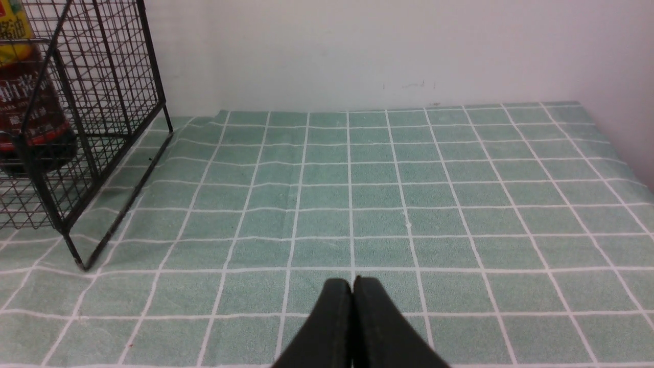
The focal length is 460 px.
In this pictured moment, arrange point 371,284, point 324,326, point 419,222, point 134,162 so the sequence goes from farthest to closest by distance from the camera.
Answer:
1. point 134,162
2. point 419,222
3. point 371,284
4. point 324,326

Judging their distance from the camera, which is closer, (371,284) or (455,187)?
(371,284)

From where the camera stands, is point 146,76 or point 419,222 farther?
point 146,76

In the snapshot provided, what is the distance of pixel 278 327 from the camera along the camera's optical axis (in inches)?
13.76

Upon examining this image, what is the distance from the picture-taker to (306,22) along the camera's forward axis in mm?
556

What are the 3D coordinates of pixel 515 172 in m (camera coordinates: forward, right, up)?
(0.498, 0.191, 0.021)

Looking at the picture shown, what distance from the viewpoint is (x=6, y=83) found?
40.5cm

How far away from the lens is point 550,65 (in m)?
0.593

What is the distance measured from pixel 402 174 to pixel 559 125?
22.2 centimetres

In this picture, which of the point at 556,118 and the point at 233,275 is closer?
the point at 233,275

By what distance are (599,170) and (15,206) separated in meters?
0.607

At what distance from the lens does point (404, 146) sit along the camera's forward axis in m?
0.552

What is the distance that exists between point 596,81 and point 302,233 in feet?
1.467

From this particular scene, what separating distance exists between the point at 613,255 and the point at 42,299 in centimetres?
47.8

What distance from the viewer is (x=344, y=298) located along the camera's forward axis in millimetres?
101

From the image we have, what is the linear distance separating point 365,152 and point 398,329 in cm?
46.4

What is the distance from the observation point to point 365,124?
0.598 meters

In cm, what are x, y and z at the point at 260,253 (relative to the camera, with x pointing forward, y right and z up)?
(41.6, -6.8, -5.5)

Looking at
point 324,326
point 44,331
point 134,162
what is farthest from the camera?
point 134,162

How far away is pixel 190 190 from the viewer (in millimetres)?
498

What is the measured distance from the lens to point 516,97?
62.0 cm

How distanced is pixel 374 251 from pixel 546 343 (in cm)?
15.1

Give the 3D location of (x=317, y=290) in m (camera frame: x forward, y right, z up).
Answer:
(0.378, -0.016, -0.080)
